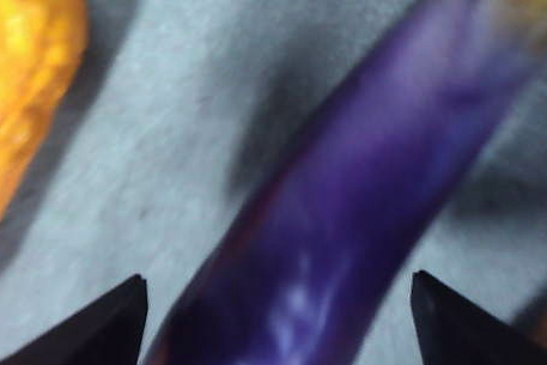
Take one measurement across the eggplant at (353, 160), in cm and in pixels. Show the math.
Physical size ≈ 3.7 cm
Opposite edges: (304, 129), (435, 214)
Apparent size = sqrt((435 - 304)^2 + (214 - 129)^2) = 156 px
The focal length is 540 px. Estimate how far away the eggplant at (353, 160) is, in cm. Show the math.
Distance = focal length * physical size / apparent size = 540 * 3.7 / 156 = 12.8 cm
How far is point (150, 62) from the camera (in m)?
0.14
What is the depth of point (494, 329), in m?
0.09
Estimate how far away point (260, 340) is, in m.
0.10
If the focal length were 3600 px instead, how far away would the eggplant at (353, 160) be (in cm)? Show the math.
Distance = focal length * physical size / apparent size = 3600 * 3.7 / 156 = 85.4 cm
